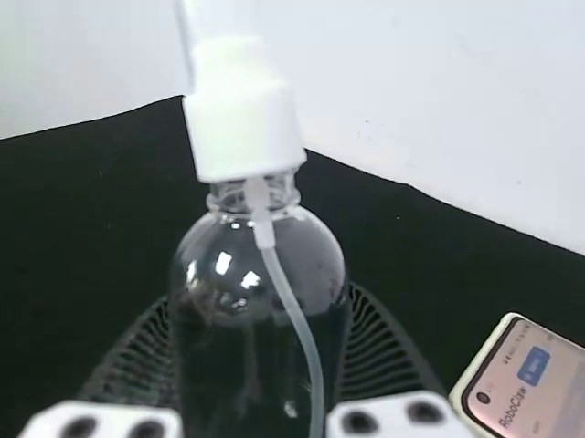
estimated 3D distance, the phone at <526, 374> to the spot at pixel <455, 270>:
8.8 cm
the spot at pixel <429, 150> / the spot at pixel <516, 72> distance:
9.2 cm
estimated depth of the spot at pixel <516, 72>:
31.2 cm
the spot at pixel <515, 190> distance from viewpoint:
34.0 cm
camera proximity the phone at <526, 374> vs the spot at pixel <366, 192>:
The phone at <526, 374>
range delta the spot at pixel <425, 25> minus the spot at pixel <455, 270>:
7.5 cm
